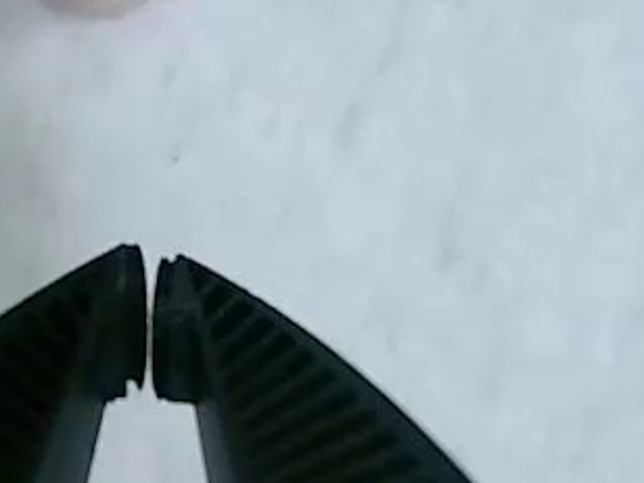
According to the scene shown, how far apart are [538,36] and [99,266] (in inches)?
4.53

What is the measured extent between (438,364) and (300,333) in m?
0.080

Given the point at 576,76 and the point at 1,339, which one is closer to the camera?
the point at 1,339

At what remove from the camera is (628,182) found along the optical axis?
205 millimetres

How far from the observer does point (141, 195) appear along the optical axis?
0.181m

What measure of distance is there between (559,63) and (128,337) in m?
0.119

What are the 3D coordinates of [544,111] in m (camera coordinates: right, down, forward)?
(0.045, -0.027, 0.202)

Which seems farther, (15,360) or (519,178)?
(519,178)

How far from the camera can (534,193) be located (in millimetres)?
200

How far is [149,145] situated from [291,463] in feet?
0.330

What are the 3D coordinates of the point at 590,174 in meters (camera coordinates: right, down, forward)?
(0.054, -0.014, 0.203)

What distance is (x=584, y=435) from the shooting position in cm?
20.0

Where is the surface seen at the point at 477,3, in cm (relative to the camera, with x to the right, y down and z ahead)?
(3.2, -5.0, 20.0)

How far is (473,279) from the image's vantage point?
196mm

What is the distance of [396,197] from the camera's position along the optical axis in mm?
194

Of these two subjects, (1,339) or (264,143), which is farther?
(264,143)

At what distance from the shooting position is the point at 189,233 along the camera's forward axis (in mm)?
183

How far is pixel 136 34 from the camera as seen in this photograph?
7.20 inches

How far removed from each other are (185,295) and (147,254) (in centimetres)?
5.9

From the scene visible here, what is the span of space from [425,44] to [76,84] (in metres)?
0.072

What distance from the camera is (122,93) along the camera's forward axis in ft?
0.595
